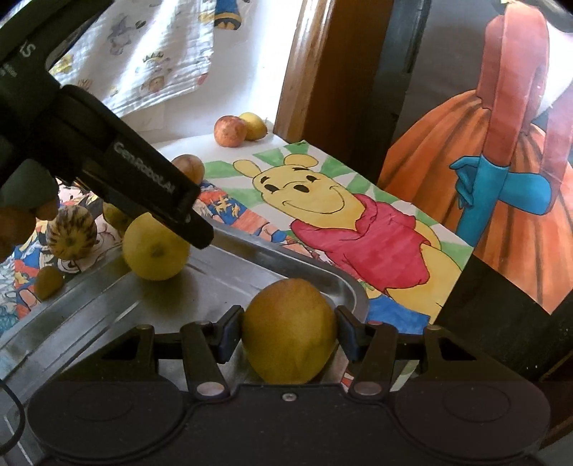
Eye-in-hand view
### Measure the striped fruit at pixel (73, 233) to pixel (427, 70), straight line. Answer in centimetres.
roughly 67.1 cm

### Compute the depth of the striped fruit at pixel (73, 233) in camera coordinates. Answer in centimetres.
roughly 16.8 cm

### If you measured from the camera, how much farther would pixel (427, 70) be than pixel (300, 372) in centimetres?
roughly 33.1 cm

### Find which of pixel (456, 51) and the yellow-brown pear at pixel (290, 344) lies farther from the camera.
pixel (456, 51)

